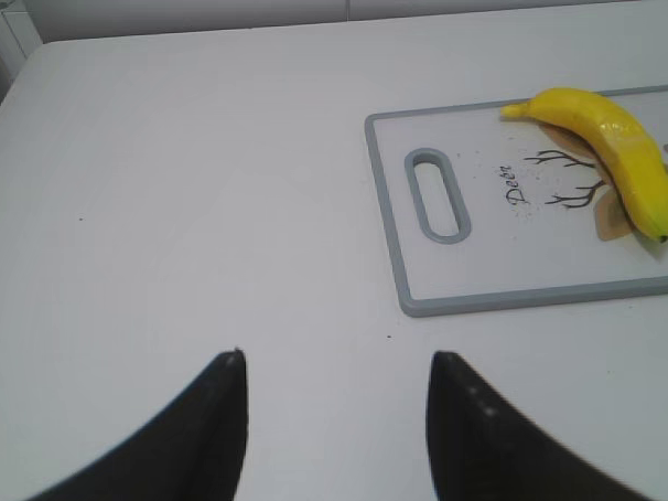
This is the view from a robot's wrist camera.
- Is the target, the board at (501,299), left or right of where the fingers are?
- right
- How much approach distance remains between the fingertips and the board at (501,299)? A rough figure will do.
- 25 cm
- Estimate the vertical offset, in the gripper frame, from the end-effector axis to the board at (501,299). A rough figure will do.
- down: 10 cm
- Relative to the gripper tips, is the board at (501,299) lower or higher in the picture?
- higher
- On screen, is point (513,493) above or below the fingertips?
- below
